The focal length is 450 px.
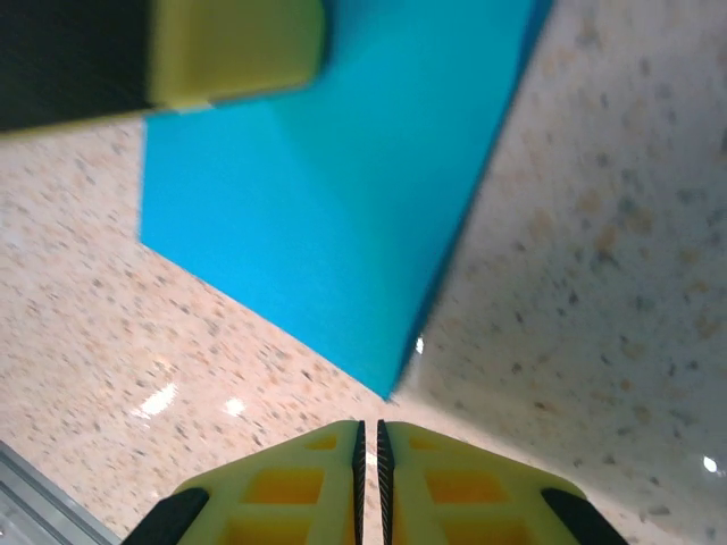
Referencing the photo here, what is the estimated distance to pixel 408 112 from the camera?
87 millimetres

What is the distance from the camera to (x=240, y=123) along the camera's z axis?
0.108 m

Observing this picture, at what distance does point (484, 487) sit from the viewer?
0.223 feet

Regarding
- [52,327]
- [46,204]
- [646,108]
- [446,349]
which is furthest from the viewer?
[52,327]

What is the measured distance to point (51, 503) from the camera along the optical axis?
24.3 cm

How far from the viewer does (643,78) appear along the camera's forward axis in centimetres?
6.8

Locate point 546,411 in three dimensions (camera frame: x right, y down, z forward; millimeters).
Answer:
(37, 28, 91)

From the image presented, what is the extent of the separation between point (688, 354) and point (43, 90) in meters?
0.106

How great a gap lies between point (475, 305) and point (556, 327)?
0.63 inches

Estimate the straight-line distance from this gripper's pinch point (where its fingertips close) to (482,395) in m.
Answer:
0.026

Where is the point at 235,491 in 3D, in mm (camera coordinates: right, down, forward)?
(-18, 30, 63)

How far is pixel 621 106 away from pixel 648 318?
36 mm

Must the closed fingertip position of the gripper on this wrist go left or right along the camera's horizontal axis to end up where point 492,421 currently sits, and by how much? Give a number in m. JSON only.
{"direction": "right", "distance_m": 0.027}

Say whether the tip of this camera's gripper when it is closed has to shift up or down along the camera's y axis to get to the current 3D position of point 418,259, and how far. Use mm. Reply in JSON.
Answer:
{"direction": "up", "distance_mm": 38}

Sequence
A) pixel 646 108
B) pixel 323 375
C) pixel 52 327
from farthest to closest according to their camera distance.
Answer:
pixel 52 327 > pixel 323 375 > pixel 646 108

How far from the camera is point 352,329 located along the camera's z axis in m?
0.109

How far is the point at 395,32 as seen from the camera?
8.4 centimetres

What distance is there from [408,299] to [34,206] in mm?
153

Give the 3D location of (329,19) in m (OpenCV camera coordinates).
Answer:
(-0.007, -0.052, 0.090)

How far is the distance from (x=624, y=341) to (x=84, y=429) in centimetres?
21.7

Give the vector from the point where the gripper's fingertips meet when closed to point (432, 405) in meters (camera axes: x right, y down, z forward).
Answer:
(0.014, -0.004, 0.011)

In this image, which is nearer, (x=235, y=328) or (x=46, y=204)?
(x=235, y=328)

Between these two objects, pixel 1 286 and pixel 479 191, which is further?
pixel 1 286

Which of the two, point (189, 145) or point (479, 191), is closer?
point (479, 191)

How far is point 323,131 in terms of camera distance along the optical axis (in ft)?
0.320

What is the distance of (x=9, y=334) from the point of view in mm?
209
